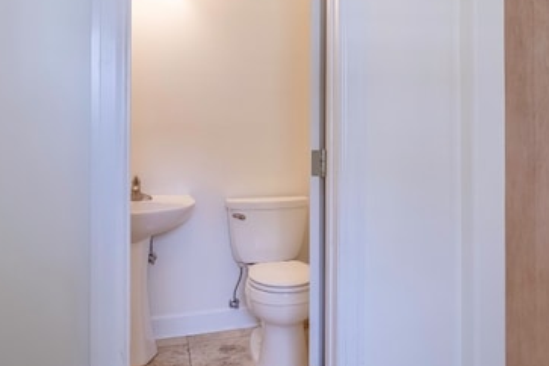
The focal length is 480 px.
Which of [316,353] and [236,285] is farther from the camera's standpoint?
[236,285]

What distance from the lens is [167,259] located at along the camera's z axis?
9.22ft

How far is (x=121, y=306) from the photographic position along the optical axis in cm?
142

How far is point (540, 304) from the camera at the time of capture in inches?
66.2

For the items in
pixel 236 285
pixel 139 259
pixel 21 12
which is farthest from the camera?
pixel 236 285

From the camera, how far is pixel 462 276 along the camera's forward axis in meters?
1.59

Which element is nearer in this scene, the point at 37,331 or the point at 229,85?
the point at 37,331

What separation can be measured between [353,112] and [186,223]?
5.21ft

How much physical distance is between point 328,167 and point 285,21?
5.04 feet

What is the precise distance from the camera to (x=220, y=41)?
8.95 ft

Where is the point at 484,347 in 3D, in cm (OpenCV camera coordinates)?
(68, 53, 154)

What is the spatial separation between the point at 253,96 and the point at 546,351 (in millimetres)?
1938

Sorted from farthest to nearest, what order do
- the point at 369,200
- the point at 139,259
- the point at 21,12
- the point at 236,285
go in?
the point at 236,285
the point at 139,259
the point at 369,200
the point at 21,12

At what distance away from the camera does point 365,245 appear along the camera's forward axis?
1.52m

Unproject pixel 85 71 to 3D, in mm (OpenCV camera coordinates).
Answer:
(-506, -306, 1329)

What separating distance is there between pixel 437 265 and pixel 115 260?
3.28 feet

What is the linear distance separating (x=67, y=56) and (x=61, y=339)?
0.76m

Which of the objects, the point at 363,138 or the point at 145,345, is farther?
the point at 145,345

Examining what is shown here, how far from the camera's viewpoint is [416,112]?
1519mm

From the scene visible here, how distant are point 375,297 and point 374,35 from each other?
0.84m

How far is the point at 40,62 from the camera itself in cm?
131

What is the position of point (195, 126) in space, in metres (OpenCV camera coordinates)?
(-0.44, -0.33, 2.77)

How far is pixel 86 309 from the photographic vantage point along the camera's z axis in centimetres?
140
